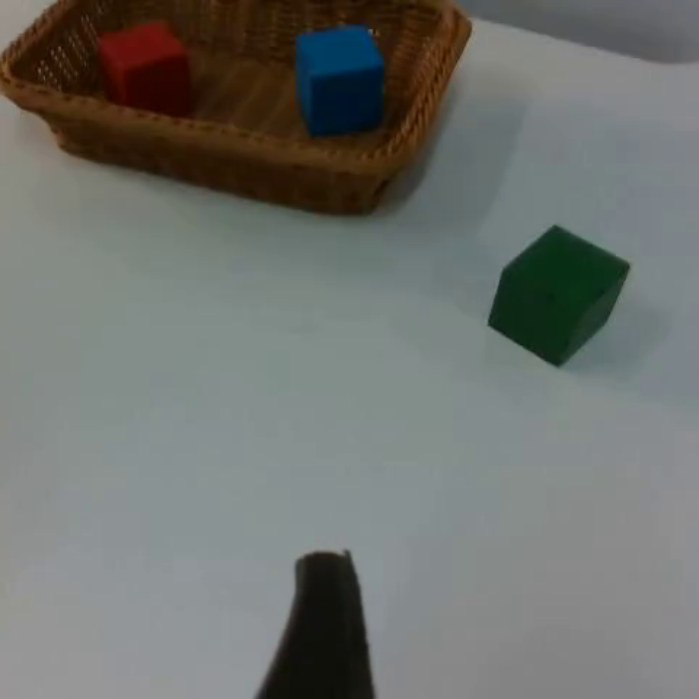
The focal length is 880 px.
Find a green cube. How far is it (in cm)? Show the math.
Position in the image: (558, 291)
Edges: (526, 349), (584, 240)
Apparent size = √((584 - 526)² + (349 - 240)²) = 123 px
True size ≈ 6.6 cm
Distance from the camera = focal length · true size / apparent size = 880 · 6.6 / 123 = 47.2 cm
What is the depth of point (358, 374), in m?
0.497
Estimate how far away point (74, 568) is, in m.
0.428
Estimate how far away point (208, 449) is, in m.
0.469
